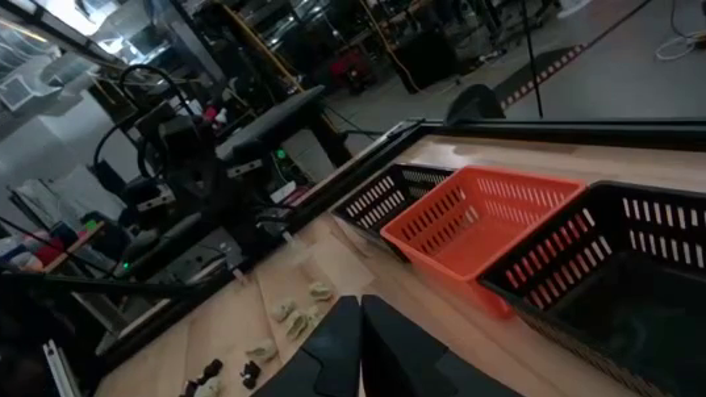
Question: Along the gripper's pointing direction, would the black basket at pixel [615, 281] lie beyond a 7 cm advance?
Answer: yes

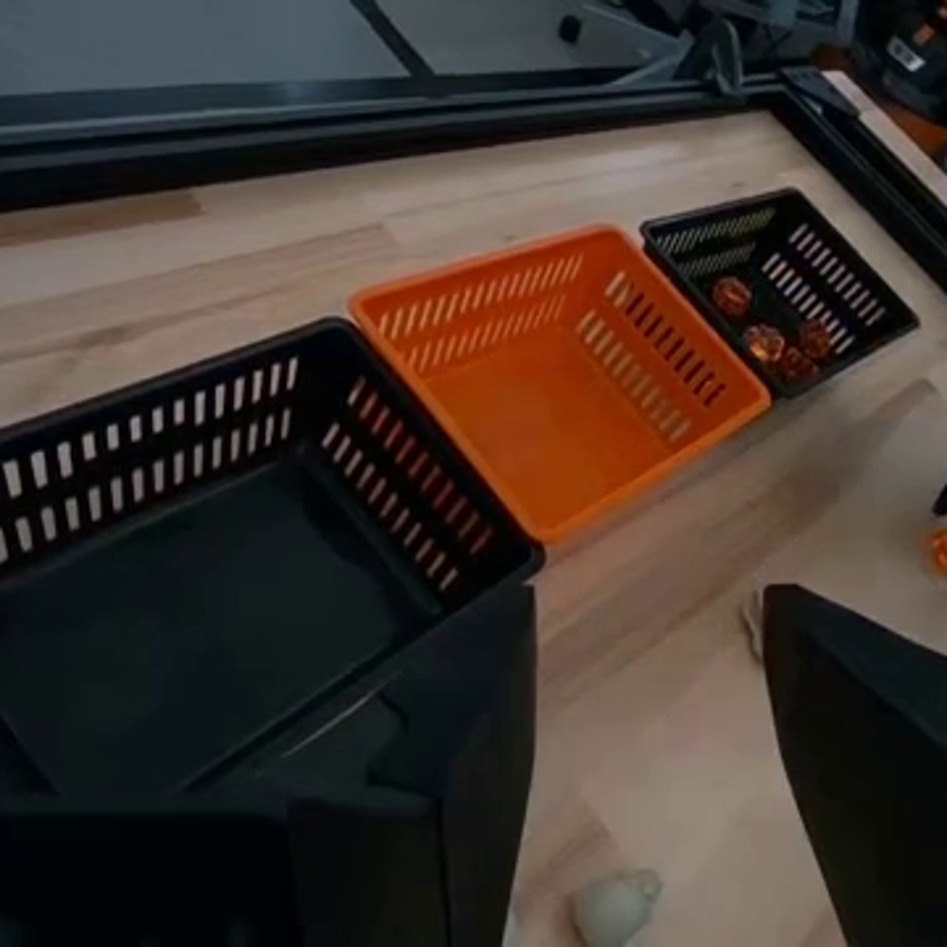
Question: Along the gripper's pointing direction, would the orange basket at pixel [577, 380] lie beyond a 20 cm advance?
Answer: yes

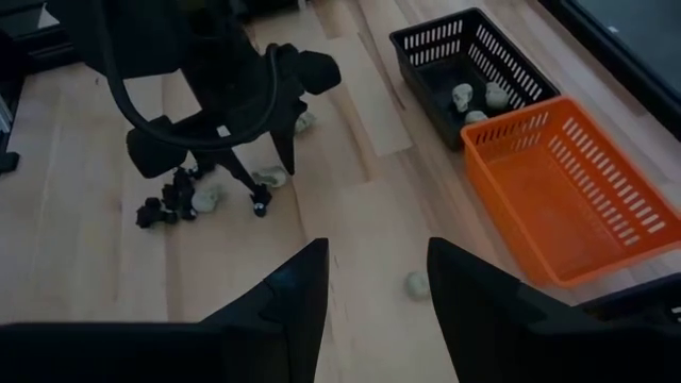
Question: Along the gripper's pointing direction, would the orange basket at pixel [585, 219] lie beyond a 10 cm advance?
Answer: yes

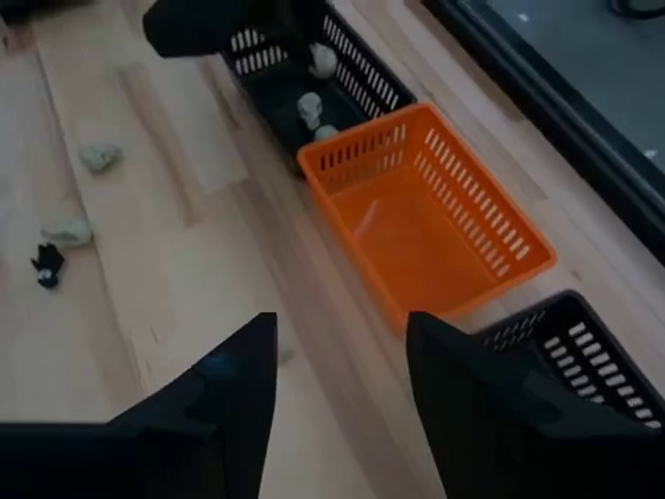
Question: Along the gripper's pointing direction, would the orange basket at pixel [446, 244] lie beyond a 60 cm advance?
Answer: no

